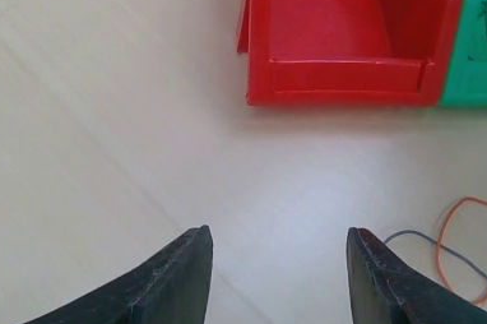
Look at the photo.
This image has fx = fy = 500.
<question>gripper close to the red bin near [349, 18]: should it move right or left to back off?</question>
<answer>left</answer>
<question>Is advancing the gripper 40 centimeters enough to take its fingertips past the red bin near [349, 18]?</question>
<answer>Yes</answer>
